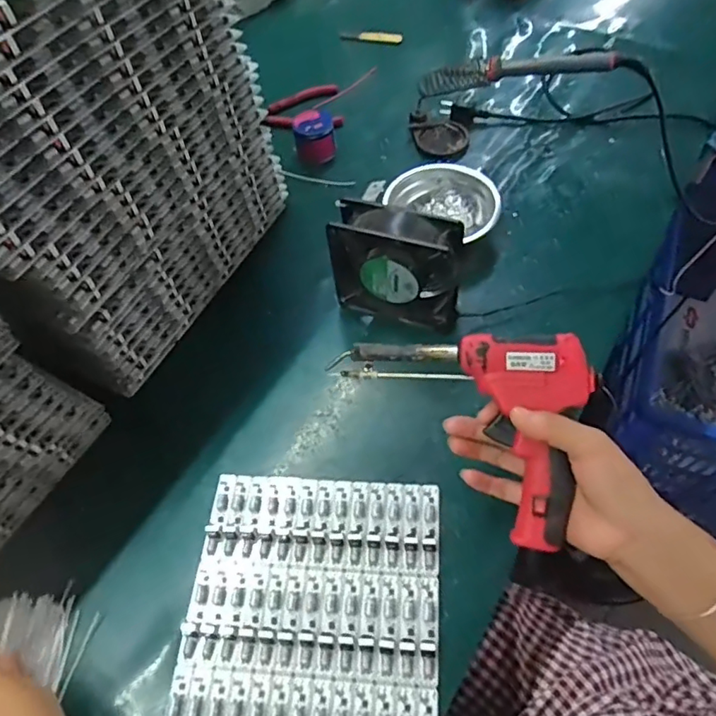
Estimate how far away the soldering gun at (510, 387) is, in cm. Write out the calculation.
Edges: (353, 345), (565, 545)
Physical size parallel to the image plane ≈ 21.6 cm
Size in the image = √((565 - 353)² + (545 - 345)²) = 291 px
Focal length ≈ 560 px
Depth = focal length · physical size / size in the image = 560 · 21.6 / 291 = 41.6 cm
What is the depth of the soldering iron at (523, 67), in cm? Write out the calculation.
Edges: (418, 84), (619, 54)
Physical size parallel to the image plane ≈ 23.9 cm
Size in the image = √((619 - 418)² + (84 - 54)²) = 203 px
Depth = focal length · physical size / size in the image = 560 · 23.9 / 203 = 65.9 cm
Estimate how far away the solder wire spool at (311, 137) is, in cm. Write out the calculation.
Edges: (314, 109), (314, 166)
Physical size parallel to the image plane ≈ 7.5 cm
Size in the image = 166 - 109 = 57 px
Depth = focal length · physical size / size in the image = 560 · 7.5 / 57 = 73.7 cm
